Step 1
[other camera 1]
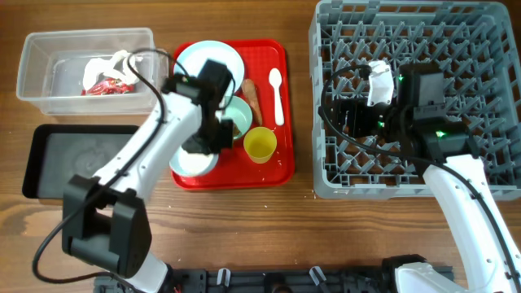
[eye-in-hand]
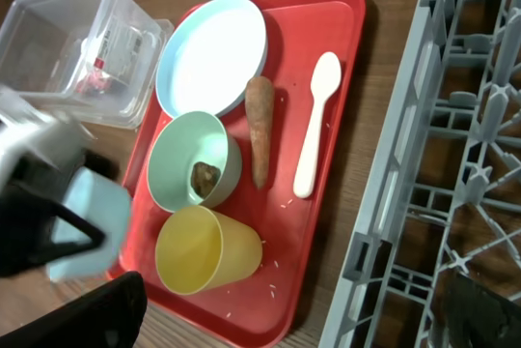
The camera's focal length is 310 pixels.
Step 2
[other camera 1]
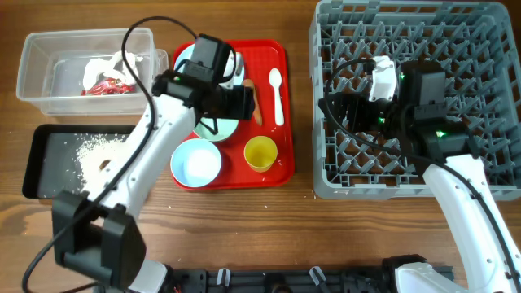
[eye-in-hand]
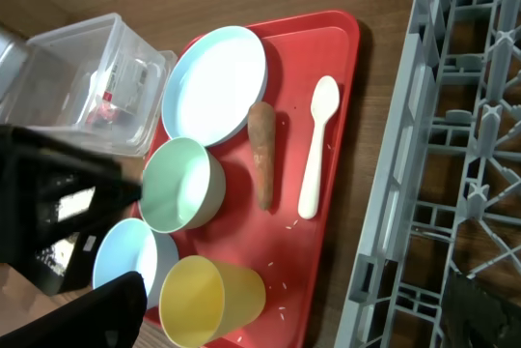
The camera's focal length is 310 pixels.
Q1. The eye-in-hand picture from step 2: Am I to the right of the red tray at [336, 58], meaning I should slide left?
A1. no

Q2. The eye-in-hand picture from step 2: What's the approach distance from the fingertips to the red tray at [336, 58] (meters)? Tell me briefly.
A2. I'd say 0.321 m.

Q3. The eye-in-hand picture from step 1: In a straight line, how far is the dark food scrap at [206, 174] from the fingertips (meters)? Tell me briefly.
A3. Close to 0.290 m.

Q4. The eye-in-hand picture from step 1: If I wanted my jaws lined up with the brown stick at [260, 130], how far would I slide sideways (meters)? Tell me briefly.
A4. Around 0.038 m left.

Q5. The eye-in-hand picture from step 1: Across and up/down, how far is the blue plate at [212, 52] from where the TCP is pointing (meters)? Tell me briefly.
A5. You'd go 0.117 m left and 0.043 m up.

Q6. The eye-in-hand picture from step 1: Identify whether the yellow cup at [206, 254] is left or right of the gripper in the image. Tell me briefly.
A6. I'd say left.

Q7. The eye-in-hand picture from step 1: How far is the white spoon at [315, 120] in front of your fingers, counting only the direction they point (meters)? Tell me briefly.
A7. The white spoon at [315, 120]: 0.251 m.

